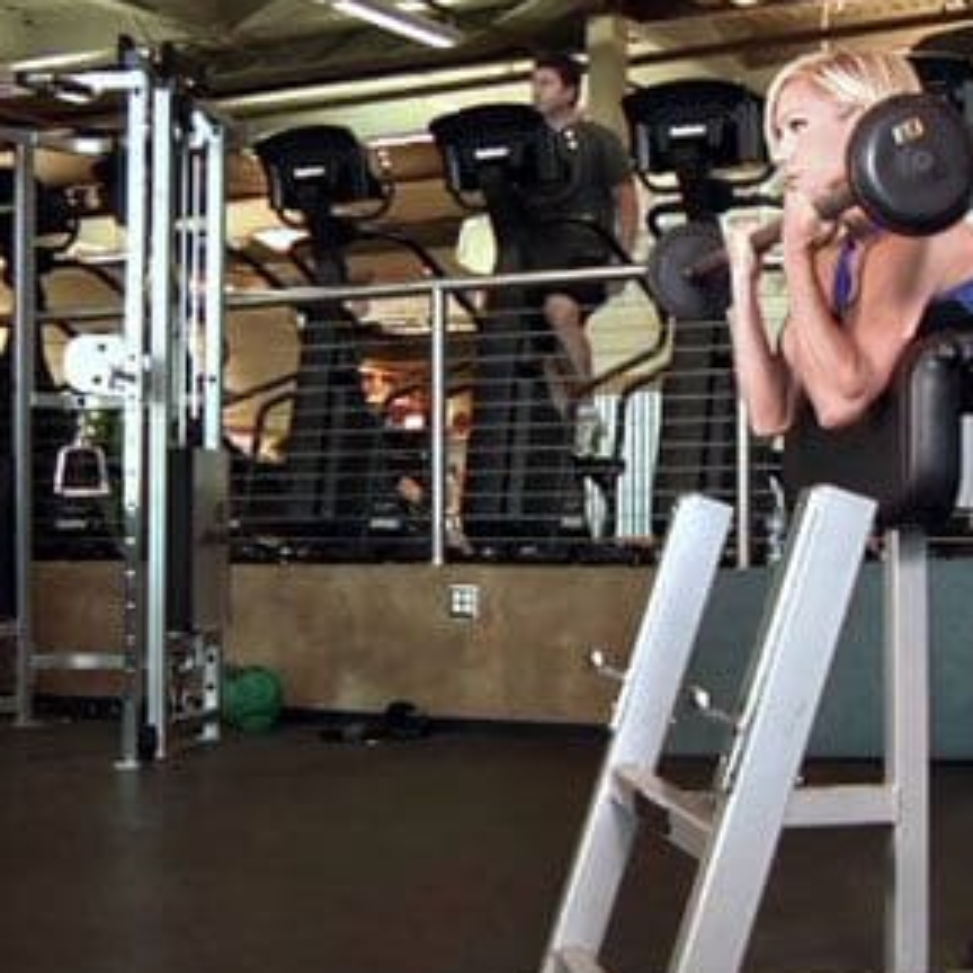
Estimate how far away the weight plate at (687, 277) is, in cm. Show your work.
Edge pixels: (689, 220), (688, 321)
True size ≈ 13.8 cm
Size in pixels = √((689 - 688)² + (321 - 220)²) = 101 px
Focal length ≈ 1890 px
Distance = focal length × true size / size in pixels = 1890 × 13.8 / 101 = 258.2 cm
